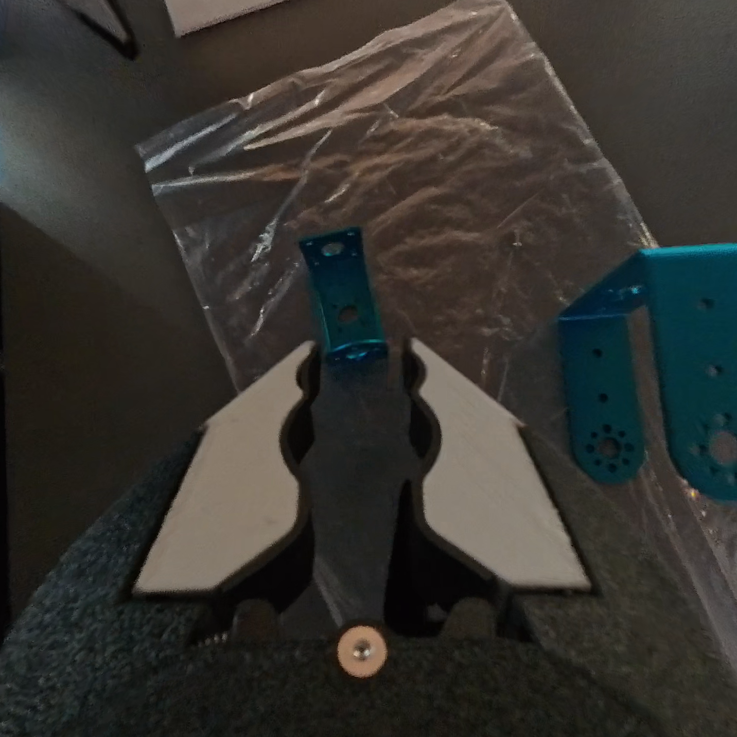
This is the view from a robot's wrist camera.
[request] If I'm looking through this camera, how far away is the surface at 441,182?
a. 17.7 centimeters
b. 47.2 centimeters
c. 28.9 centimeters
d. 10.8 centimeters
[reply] a.
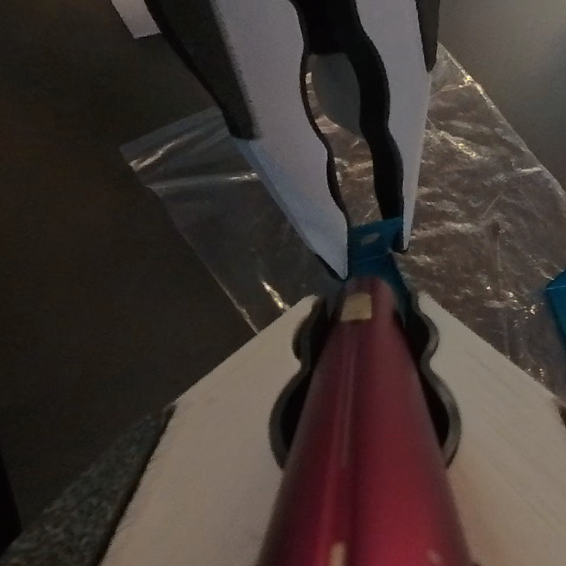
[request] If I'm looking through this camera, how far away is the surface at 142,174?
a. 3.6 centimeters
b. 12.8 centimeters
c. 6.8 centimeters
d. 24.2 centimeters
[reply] d.
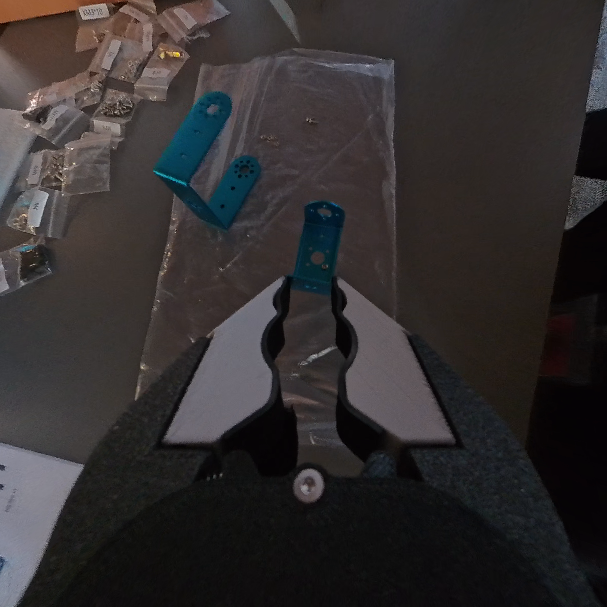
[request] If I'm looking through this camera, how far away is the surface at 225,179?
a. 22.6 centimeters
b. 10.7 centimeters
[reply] a.
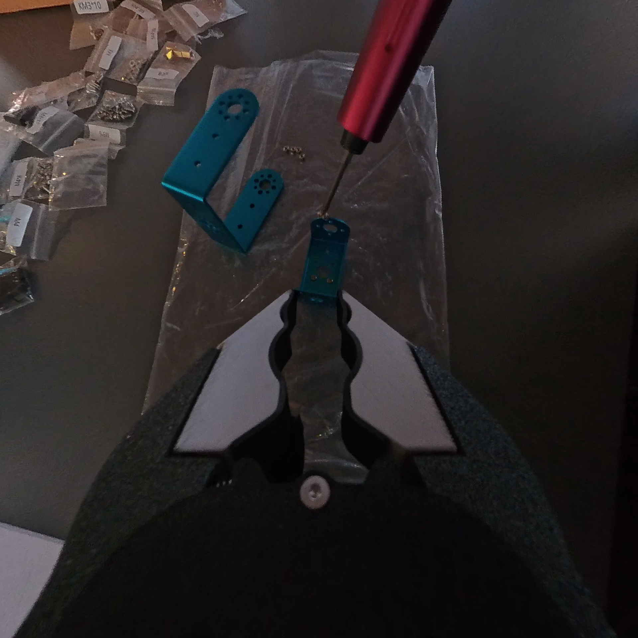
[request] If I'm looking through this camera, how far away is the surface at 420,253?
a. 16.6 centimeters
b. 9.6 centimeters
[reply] a.
